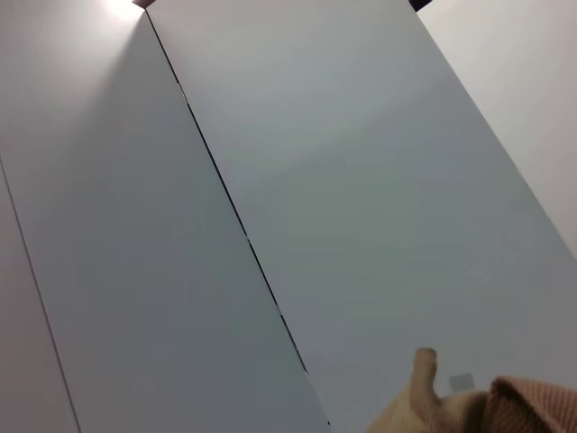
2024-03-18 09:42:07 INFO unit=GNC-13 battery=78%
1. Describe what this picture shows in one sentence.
A tilted view of large, smooth, pale grey panels with narrow dark gaps between them, a bright glow at the top left, and a beige shape next to some pinkish-brown material at the bottom right.
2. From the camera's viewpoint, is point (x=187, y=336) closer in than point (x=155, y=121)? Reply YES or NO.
YES
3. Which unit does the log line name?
The log line names unit GNC-13.
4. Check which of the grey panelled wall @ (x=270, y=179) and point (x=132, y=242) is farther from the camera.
the grey panelled wall @ (x=270, y=179)
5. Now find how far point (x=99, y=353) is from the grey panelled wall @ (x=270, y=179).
Somewhere around 0.463 meters.
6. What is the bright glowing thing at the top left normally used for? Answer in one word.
Lighting
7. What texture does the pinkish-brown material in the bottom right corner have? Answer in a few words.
Fine ribbed lines
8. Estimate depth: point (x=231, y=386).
Estimated at 0.698 meters.
